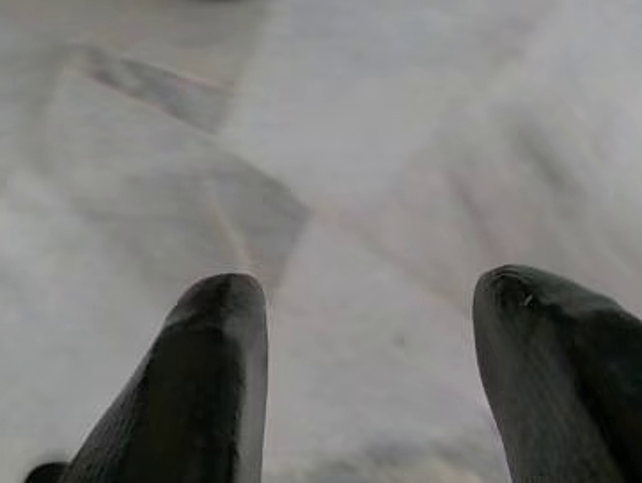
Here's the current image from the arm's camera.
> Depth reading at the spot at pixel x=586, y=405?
around 0.066 m
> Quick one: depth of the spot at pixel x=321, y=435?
around 0.672 m
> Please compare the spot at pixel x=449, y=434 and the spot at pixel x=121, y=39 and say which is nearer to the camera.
the spot at pixel x=449, y=434
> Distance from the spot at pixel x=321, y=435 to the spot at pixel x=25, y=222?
around 0.389 m
